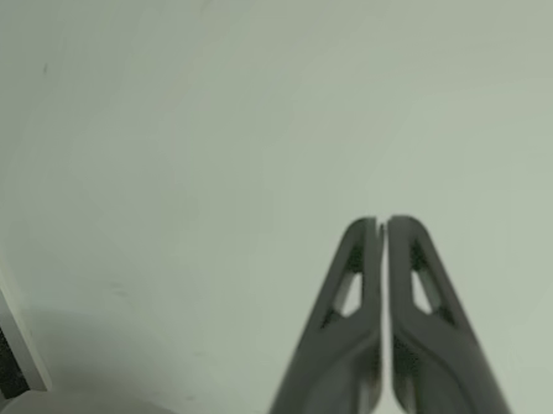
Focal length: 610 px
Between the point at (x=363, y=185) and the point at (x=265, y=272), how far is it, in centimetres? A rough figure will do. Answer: 17 centimetres
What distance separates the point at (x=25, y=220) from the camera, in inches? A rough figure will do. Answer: 29 inches
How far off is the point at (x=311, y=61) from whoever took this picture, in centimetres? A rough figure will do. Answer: 57 centimetres
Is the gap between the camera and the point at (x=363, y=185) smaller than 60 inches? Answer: yes
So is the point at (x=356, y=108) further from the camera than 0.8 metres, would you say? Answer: no
